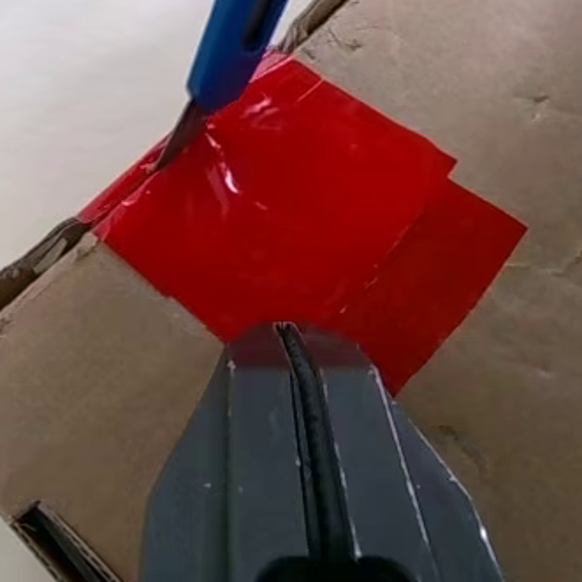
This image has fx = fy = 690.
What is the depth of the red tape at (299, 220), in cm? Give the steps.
True size ≈ 5.6 cm
Edges: (195, 140), (449, 335)
Apparent size = √((449 - 195)² + (335 - 140)²) = 320 px
Distance = focal length × true size / apparent size = 690 × 5.6 / 320 = 12.1 cm
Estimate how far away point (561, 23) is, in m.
0.13
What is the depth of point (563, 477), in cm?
9.4
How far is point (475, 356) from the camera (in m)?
0.10
